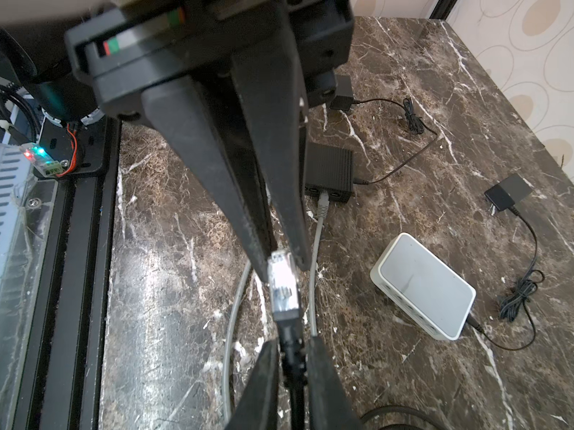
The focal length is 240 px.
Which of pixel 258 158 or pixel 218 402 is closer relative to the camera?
pixel 258 158

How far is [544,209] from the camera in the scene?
368 millimetres

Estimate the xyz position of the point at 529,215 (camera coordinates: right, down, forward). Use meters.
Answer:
(0.374, 0.000, 0.360)

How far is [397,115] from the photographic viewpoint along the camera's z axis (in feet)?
1.363

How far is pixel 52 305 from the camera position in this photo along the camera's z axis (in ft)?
0.792

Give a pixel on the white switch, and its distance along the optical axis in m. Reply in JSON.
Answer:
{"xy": [422, 286], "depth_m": 0.269}

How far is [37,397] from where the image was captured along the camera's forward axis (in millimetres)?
211

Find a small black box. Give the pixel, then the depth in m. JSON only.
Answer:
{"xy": [329, 167], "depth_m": 0.317}

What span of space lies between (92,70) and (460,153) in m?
0.477

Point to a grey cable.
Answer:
(316, 238)

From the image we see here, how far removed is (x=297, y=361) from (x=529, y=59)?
2.318ft

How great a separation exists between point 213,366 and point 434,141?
439mm

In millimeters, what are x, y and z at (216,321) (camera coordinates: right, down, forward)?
(-72, 102, 250)

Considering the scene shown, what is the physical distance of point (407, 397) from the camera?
242 mm

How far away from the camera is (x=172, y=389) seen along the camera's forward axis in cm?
22.4

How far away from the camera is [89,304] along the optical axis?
247 millimetres

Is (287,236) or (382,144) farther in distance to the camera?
(382,144)

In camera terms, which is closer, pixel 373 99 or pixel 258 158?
pixel 258 158

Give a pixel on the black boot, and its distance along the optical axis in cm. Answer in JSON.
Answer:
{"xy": [290, 335], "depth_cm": 9.0}

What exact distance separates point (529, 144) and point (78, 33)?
62.6 cm

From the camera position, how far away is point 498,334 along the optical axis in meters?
0.279
